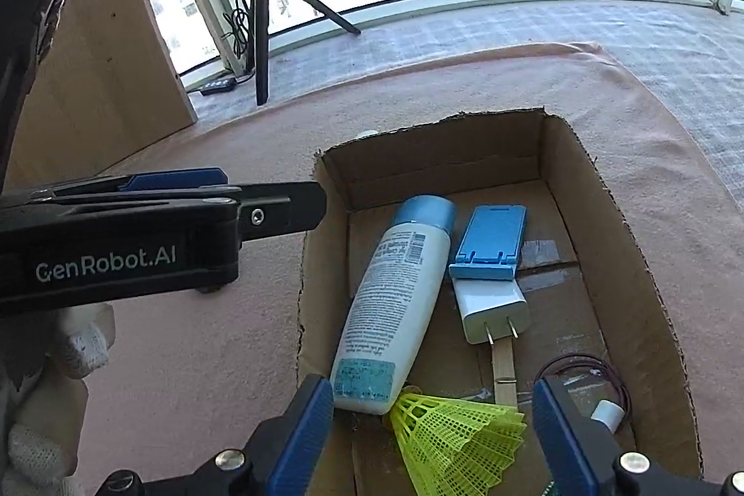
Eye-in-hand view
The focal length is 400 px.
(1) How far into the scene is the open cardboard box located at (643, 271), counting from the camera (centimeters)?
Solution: 17.5 cm.
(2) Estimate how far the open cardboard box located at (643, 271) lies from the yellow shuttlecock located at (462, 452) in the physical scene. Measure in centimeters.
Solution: 12.0 cm.
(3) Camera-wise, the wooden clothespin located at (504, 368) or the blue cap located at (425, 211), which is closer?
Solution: The wooden clothespin.
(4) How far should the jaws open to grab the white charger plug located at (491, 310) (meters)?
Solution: 0.034 m.
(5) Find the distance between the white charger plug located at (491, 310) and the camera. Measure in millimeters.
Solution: 204 mm.
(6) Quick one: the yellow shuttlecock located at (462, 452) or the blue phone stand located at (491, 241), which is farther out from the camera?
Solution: The blue phone stand.
